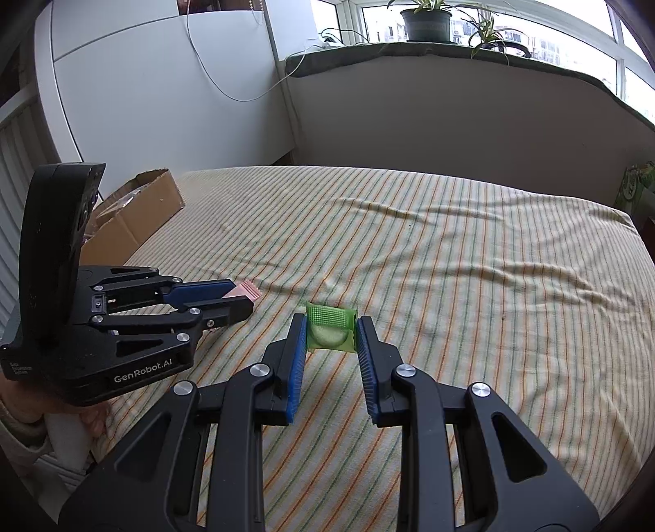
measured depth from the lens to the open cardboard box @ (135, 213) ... 25 centimeters
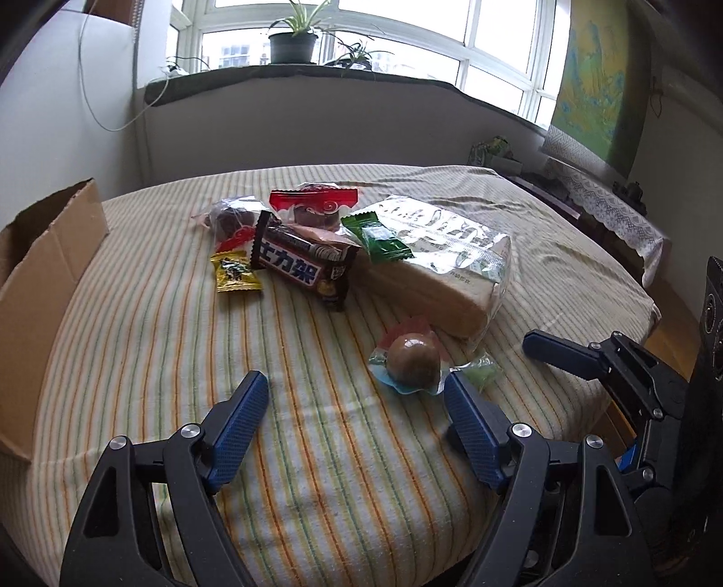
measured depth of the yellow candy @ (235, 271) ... 16 centimeters
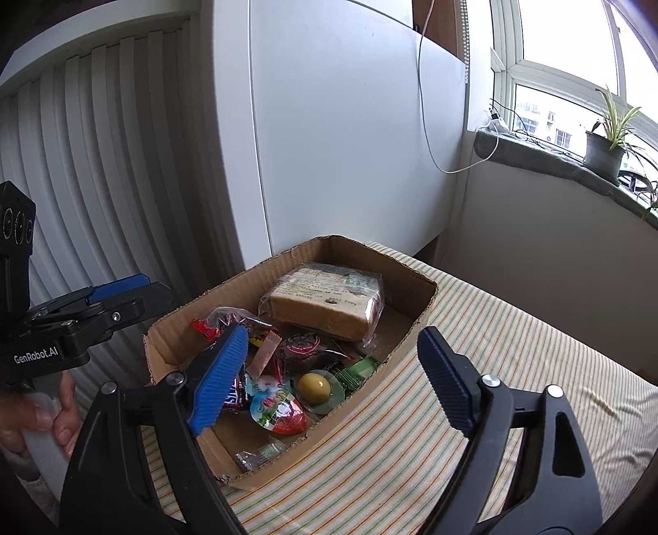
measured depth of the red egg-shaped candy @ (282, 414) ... 17 centimeters
